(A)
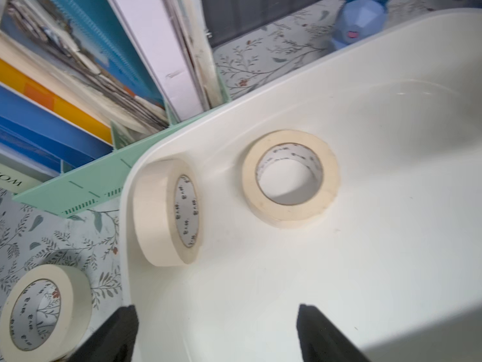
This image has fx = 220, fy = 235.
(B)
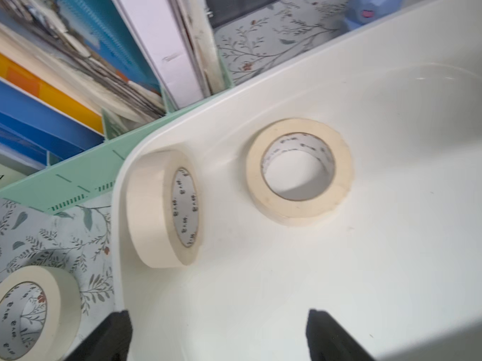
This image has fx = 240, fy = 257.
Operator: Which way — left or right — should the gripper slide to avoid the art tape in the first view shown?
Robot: right
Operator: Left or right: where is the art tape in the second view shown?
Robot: left
